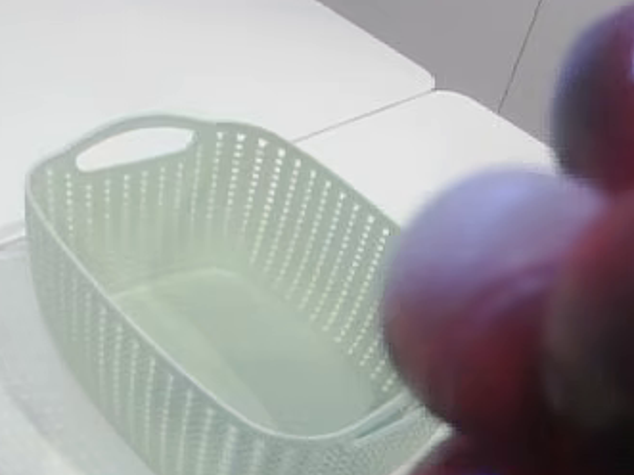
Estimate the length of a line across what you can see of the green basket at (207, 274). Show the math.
Real size ~ 17.0 cm
Edges: (92, 399), (380, 213)
Size in pixels = sqrt((380 - 92)**2 + (399 - 213)**2) = 343 px
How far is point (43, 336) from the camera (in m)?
0.483
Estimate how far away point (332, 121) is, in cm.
73.3
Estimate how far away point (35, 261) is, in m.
0.439
